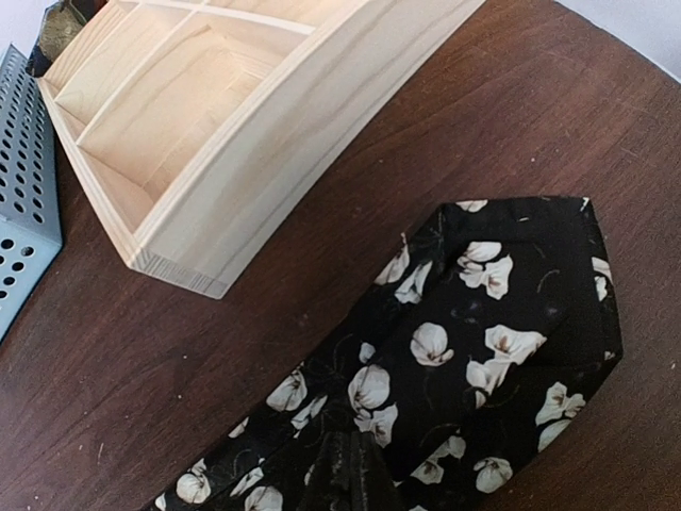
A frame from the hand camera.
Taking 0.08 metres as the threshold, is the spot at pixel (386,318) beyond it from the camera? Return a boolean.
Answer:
true
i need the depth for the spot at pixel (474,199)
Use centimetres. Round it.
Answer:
About 12 centimetres.
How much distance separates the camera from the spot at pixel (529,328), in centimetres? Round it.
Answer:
Around 9 centimetres.
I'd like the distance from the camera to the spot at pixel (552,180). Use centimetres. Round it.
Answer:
Approximately 11 centimetres.
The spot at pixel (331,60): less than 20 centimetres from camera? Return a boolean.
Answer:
true
